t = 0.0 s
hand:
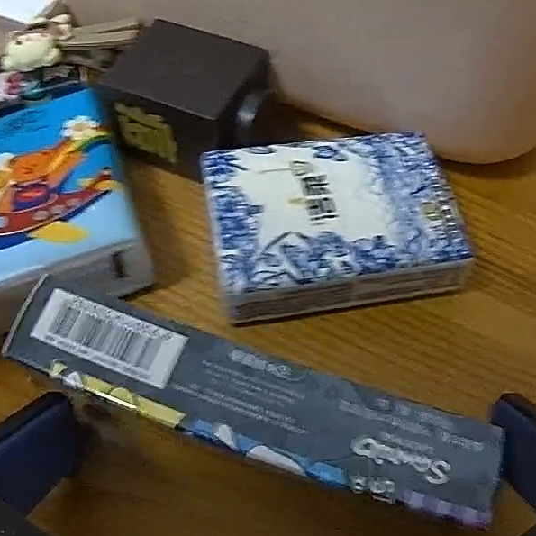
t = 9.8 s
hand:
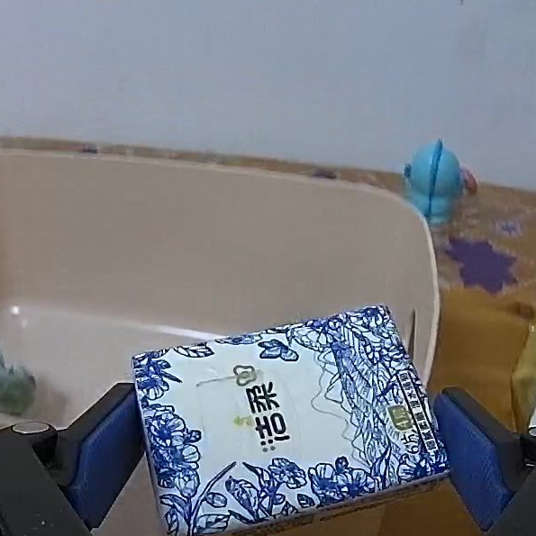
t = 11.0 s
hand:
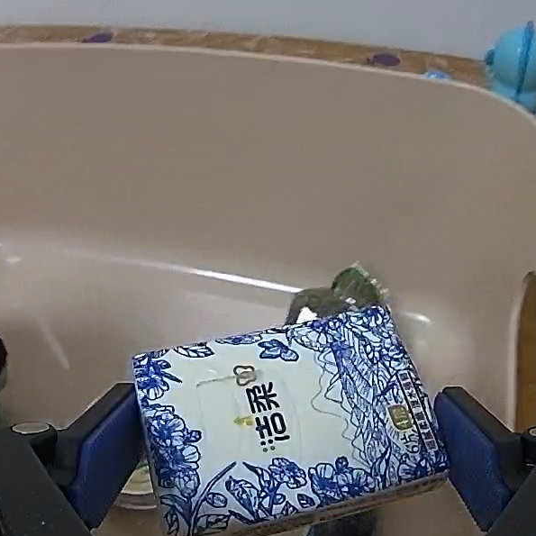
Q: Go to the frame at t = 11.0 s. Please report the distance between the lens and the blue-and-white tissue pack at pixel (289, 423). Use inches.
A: 5 in from the camera.
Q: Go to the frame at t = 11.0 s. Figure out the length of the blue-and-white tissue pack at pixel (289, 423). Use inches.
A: It's about 2 in long.
